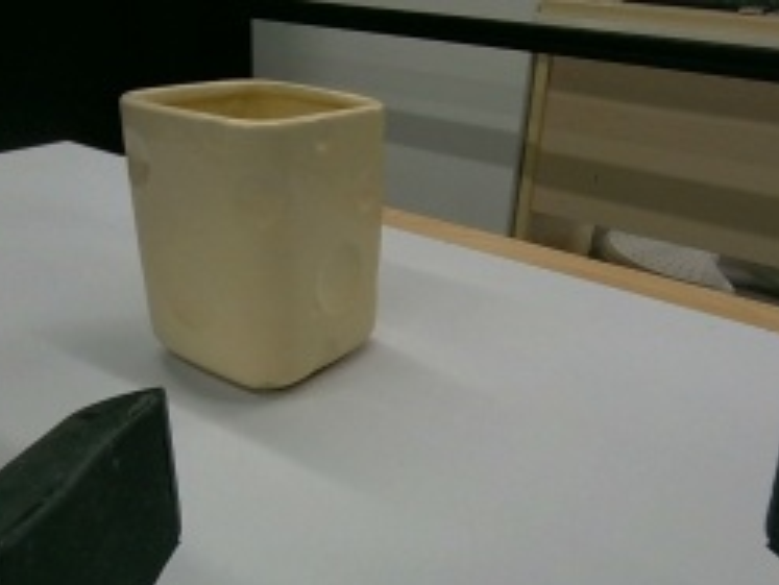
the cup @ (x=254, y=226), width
3.8in
